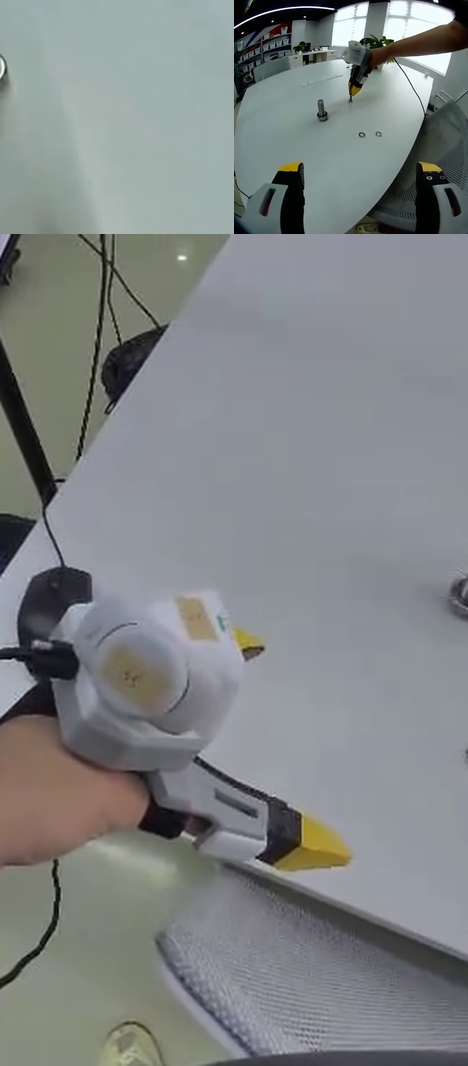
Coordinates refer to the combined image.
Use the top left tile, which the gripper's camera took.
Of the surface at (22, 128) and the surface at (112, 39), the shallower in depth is the surface at (22, 128).
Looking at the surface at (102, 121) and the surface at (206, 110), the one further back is the surface at (206, 110).
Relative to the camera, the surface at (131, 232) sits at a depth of 154 millimetres.
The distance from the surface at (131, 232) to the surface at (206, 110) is 128 millimetres.
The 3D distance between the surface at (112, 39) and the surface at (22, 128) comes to 119 millimetres.
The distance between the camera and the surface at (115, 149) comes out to 176 millimetres.
